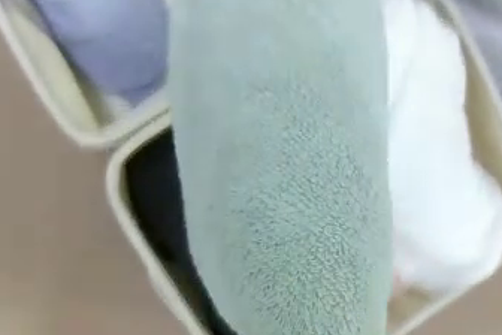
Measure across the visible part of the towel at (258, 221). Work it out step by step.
Actual span ≈ 5.0 cm
Endpoints: (187, 224), (389, 217)
Apparent span = √((389 − 187)² + (224 − 217)²) = 202 px
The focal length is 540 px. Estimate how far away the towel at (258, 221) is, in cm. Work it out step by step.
Depth = focal length × actual span / apparent span = 540 × 5.0 / 202 = 13.4 cm
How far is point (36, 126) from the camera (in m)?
0.427
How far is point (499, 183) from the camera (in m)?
0.444
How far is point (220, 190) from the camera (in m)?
0.125
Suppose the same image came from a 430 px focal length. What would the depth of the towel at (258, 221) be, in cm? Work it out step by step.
Depth = focal length × actual span / apparent span = 430 × 5.0 / 202 = 10.6 cm
